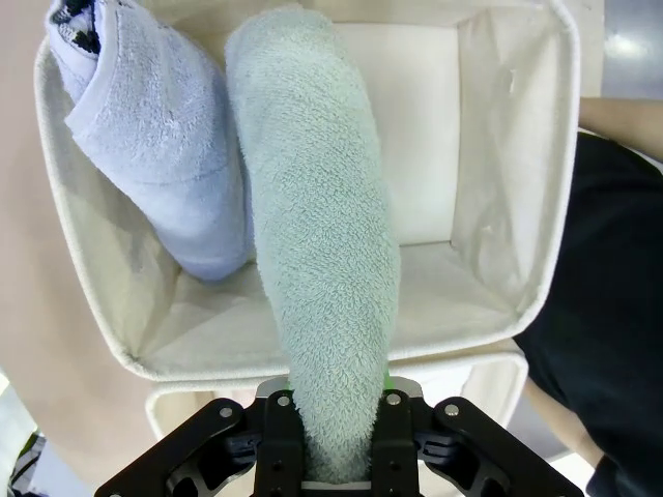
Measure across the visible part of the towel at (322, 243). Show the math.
Actual span ≈ 4.7 cm
Endpoints: (257, 255), (392, 231)
Span in the image = √((392 - 257)² + (255 - 231)²) = 137 px
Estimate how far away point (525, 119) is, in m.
0.205
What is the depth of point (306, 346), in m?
0.105
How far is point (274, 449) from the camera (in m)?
0.085
